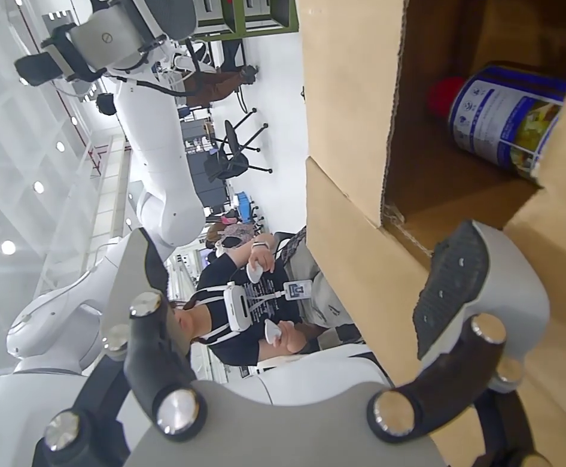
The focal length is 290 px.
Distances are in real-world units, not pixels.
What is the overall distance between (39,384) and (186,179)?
355mm

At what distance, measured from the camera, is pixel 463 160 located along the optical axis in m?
0.210

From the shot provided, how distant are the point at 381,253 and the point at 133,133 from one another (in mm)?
417

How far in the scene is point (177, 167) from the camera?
502 millimetres

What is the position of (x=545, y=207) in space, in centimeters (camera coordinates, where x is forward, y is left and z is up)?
(7.5, -7.7, 0.7)

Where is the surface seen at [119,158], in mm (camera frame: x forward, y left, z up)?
(5859, 3385, 1528)

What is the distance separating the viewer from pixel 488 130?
172mm

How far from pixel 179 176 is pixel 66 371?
1.116 ft

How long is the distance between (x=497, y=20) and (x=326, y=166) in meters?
0.180

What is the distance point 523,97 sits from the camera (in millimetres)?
152

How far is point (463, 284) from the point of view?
0.256 ft

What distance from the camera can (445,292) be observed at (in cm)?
8.4

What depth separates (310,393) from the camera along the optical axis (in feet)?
1.365

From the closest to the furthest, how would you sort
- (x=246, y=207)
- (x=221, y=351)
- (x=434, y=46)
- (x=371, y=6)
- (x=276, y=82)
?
(x=371, y=6) → (x=434, y=46) → (x=221, y=351) → (x=276, y=82) → (x=246, y=207)

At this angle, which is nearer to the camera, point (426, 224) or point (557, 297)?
point (557, 297)

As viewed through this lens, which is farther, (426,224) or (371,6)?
(426,224)

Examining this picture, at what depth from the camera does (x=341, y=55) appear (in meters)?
0.153
